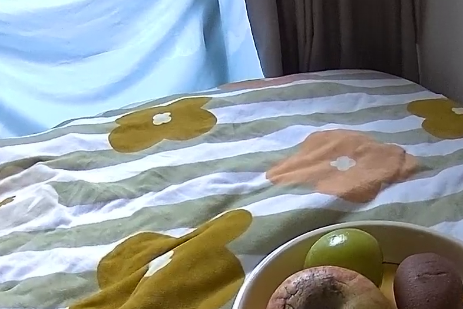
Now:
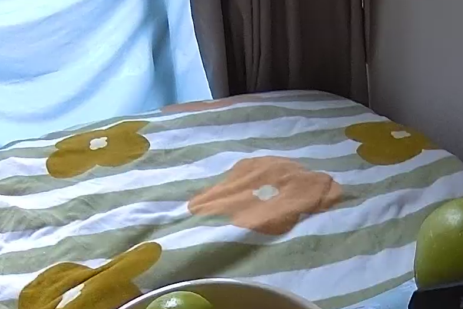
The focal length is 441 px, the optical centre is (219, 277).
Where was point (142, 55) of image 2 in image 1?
[194, 35]
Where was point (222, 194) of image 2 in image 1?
[301, 165]
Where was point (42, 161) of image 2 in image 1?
[104, 136]
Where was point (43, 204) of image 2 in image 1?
[112, 178]
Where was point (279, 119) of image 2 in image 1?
[342, 95]
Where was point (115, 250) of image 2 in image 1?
[197, 220]
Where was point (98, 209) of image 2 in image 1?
[172, 181]
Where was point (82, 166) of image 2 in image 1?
[148, 140]
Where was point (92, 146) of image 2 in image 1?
[156, 121]
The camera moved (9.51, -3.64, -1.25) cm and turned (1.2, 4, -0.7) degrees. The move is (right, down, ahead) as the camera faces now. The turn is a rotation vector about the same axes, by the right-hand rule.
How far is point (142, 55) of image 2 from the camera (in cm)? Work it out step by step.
In image 1: (194, 35)
Lens distortion: too large to triangulate
Depth ≈ 136.9 cm
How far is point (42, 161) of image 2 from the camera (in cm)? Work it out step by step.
In image 1: (104, 136)
Lens distortion: too large to triangulate
Depth ≈ 101.3 cm
